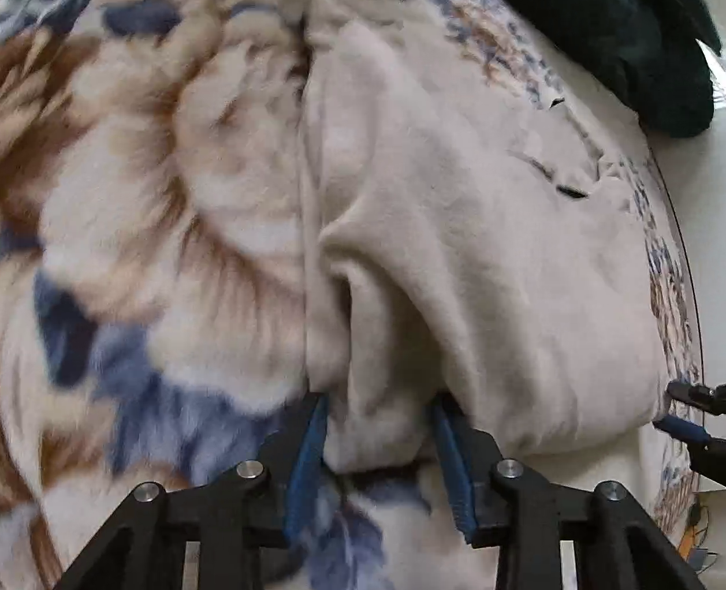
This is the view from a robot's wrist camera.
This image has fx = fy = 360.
Prompt: Estimate how far the spot at (271, 411) lies from the spot at (380, 407) in the physical scene. Use millimetres. Answer in JSON.
Response: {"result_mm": 33}

Prompt: how far away is the spot at (220, 312) from the spot at (306, 331)
Use millimetres. Answer in JSON.
Response: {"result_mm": 28}

Prompt: Please compare the spot at (362, 32) and the spot at (220, 312) and say which is nearer to the camera. Answer in JSON.
Response: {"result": "spot at (220, 312)"}

Prompt: Which is farther from the spot the photo was taken from, the spot at (257, 413) or the spot at (263, 125)? Answer in JSON.
Response: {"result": "spot at (263, 125)"}

Prompt: Depth to the spot at (271, 411), please. Use millimetres. Answer in JSON.
Response: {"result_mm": 100}

